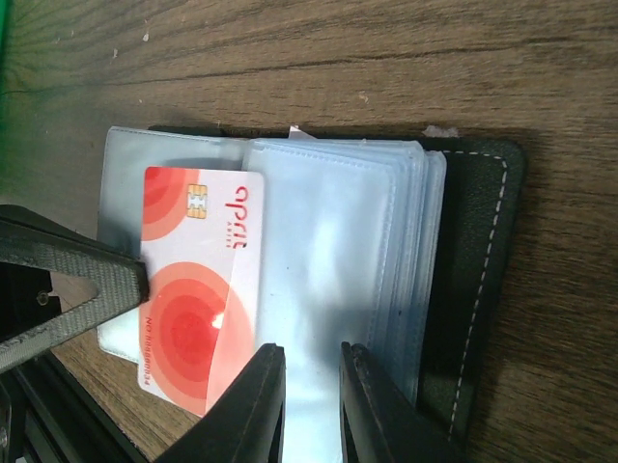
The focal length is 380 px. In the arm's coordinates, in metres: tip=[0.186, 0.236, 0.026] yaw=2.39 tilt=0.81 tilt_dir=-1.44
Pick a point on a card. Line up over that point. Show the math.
Card: pixel (203, 214)
Where the gripper would land: (324, 363)
Error right in the picture ~ -0.045 m
Error up in the picture ~ 0.041 m
Picture right, in the arm's axes = (cos(yaw), sin(yaw)) = (cos(2.39), sin(2.39)) = (-0.731, 0.683)
Picture up, in the arm's axes = (-sin(yaw), cos(yaw)) = (-0.683, -0.731)
Move = error right * picture right + error up * picture up = -0.045 * (-0.731, 0.683) + 0.041 * (-0.683, -0.731) = (0.005, -0.061) m
Target = tip + move = (0.186, 0.236) + (0.005, -0.061) = (0.191, 0.175) m
Distance to move = sqrt(0.005**2 + (-0.061)**2) = 0.061 m
Lined up already (within 0.02 m)? 0.061 >= 0.02, so no
